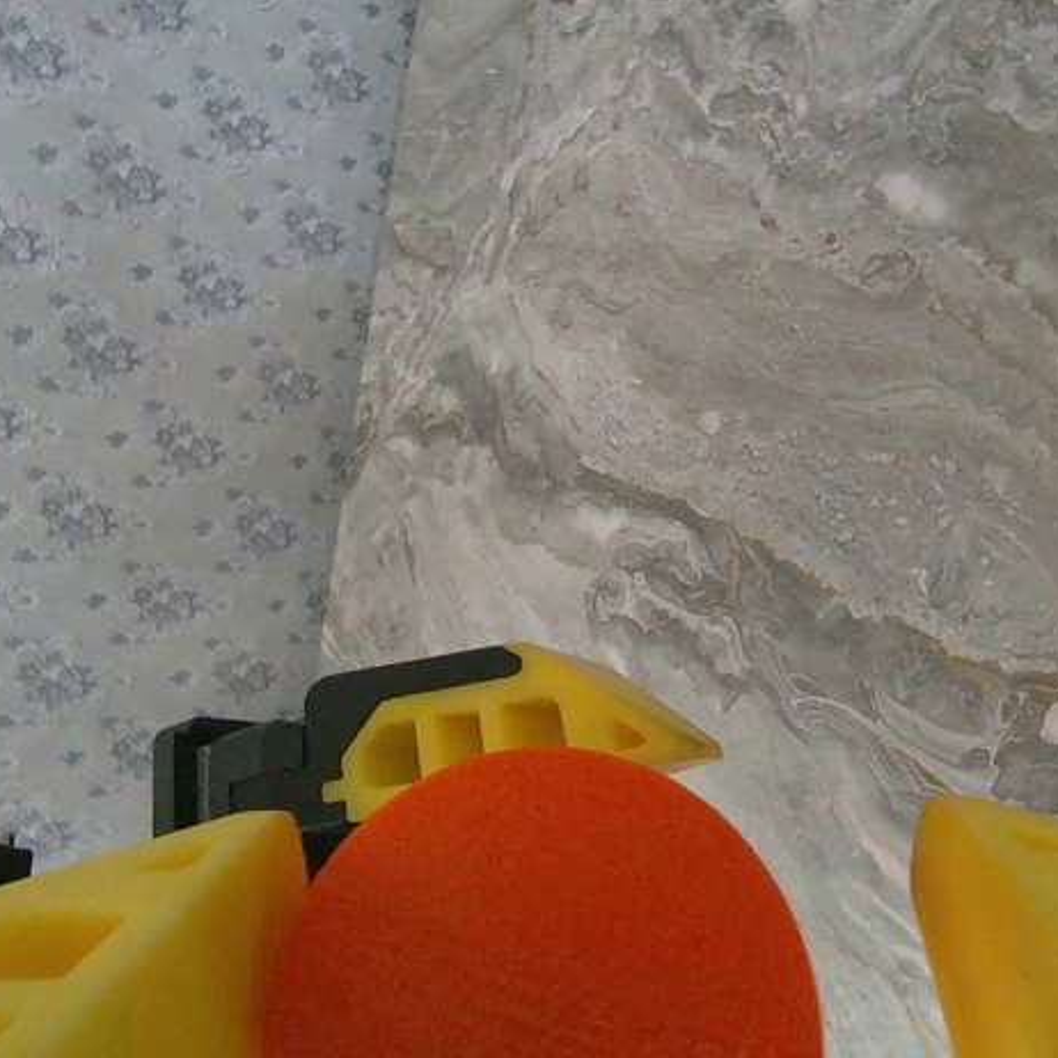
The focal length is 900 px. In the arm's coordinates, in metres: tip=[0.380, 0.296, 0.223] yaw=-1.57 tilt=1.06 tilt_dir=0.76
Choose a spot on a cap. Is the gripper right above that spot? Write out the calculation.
Cap: pixel (537, 912)
Going straight down, the gripper lands at: (608, 847)
Gap right in the picture ≈ 0.006 m (measured parallel to the ground, though from here the point appears left of the landing spot)
Gap up in the picture ≈ -0.004 m
Picture right, in the arm's axes = (cos(yaw), sin(yaw)) = (cos(-1.57), sin(-1.57)) = (0.001, -1.000)
Picture up, in the arm's axes = (-sin(yaw), cos(yaw)) = (1.000, 0.001)
Move = gap right · picture right + gap up · picture up = 0.006 · (0.001, -1.000) + (-0.004) · (1.000, 0.001) = (-0.004, -0.006) m
Goal = tip + move = (0.380, 0.296) + (-0.004, -0.006) = (0.376, 0.290) m
Distance to move = √((-0.004)² + (-0.006)²) = 0.007 m
Lined up (within 0.02 m)? 0.007 < 0.02, so yes
